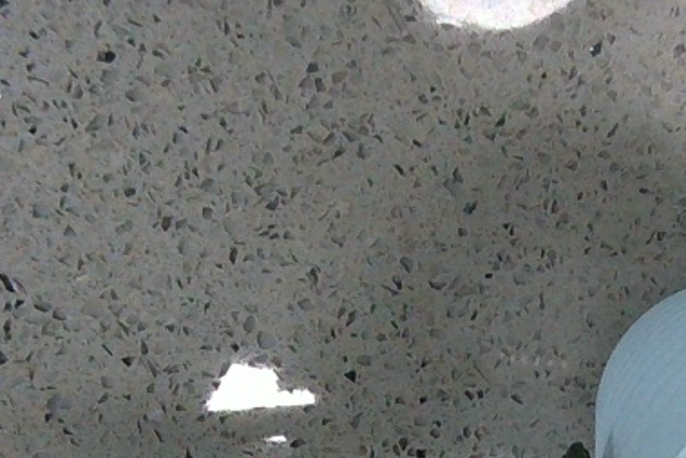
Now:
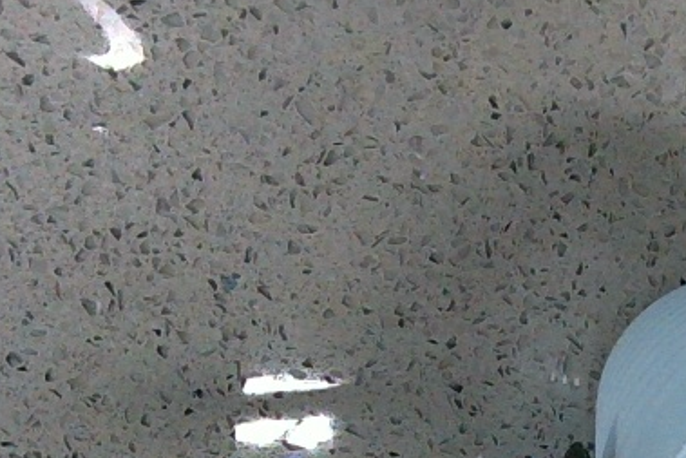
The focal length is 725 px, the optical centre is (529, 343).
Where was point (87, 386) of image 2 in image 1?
out of view
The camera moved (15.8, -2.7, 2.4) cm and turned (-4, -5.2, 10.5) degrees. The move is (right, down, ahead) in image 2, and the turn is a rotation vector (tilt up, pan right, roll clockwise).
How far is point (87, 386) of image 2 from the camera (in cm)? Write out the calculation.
Match in image 1: out of view, so can't triangulate
Depth ≈ 14.0 cm
